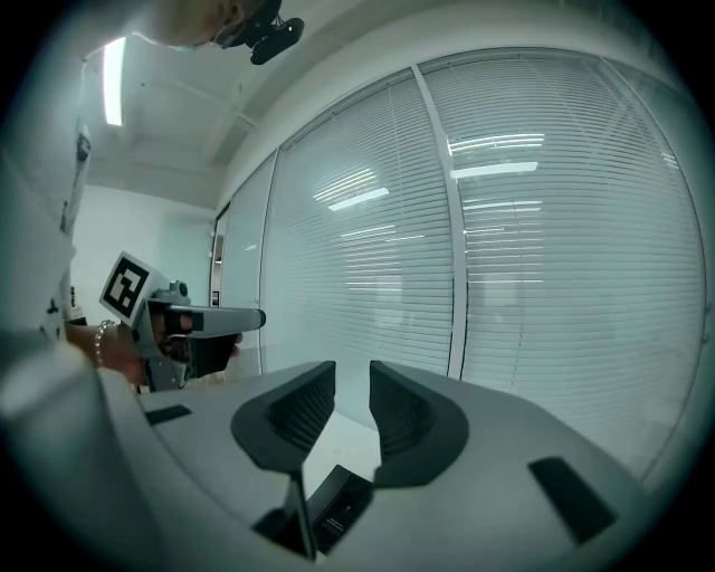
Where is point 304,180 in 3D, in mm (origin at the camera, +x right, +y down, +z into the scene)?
(-305, -584, 855)

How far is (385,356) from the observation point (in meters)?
0.552

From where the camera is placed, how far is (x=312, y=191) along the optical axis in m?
0.807

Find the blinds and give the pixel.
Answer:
[537,279]

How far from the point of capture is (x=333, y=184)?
729mm

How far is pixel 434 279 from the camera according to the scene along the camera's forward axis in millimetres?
487

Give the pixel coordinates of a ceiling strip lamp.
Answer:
[114,80]

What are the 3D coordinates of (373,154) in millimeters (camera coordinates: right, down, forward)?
(67, -544, 616)

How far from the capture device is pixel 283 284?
34.67 inches

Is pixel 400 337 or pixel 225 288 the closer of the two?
pixel 400 337

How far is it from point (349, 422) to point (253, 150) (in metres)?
2.593

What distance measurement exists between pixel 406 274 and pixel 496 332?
12.53 inches

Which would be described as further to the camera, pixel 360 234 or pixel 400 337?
pixel 360 234

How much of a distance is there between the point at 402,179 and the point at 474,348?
1.965 feet

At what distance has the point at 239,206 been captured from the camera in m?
1.453

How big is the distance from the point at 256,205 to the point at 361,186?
1032mm

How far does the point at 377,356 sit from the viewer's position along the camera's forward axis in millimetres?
567

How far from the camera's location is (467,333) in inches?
16.43

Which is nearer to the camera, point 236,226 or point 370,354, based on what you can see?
point 370,354
